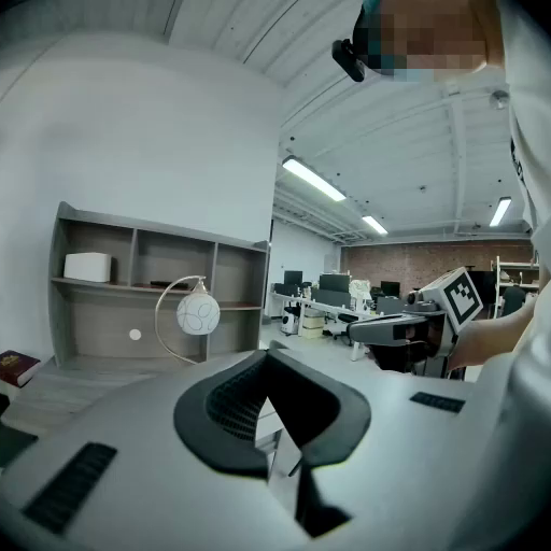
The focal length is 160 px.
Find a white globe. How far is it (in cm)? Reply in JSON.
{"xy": [198, 312], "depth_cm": 44.8}
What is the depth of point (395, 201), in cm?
269.8
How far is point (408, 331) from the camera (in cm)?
15.2
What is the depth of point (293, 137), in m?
1.738
